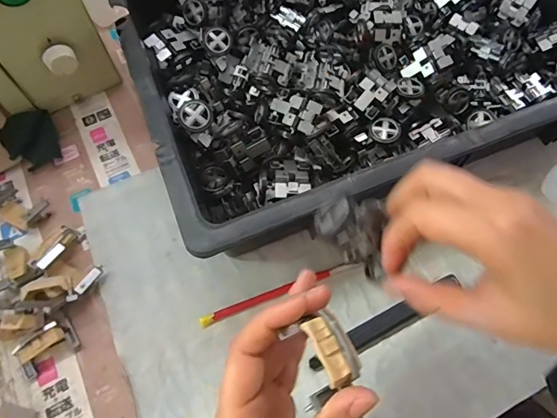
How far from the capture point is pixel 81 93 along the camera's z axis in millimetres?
444

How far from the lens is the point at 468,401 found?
1.094ft

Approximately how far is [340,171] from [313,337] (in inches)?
7.82

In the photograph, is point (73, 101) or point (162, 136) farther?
point (73, 101)

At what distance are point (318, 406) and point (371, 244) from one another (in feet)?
0.266

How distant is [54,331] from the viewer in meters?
0.343

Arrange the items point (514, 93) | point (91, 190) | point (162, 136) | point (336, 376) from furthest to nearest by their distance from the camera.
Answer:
point (91, 190)
point (514, 93)
point (162, 136)
point (336, 376)

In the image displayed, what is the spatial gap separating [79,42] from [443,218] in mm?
366

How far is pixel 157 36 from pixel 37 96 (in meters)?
0.133

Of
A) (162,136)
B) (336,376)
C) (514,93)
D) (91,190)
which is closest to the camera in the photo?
(336,376)

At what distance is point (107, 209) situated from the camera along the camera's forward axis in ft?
1.318

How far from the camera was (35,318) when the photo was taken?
0.333m

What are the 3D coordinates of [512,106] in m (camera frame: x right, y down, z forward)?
(0.209, -0.092, 0.362)

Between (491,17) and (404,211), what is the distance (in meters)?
0.349

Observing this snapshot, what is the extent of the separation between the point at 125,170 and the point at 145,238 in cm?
7.6

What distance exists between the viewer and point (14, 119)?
0.416 m

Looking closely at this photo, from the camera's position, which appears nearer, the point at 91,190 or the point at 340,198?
the point at 340,198

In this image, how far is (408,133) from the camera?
393 millimetres

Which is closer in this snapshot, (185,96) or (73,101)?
(185,96)

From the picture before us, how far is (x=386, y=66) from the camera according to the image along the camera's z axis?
0.390 meters

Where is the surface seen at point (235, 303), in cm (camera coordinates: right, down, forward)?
(-3.3, 7.4, 35.7)

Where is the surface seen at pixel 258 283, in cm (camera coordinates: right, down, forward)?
(-1.6, 6.0, 36.5)

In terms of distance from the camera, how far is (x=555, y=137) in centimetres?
40.1
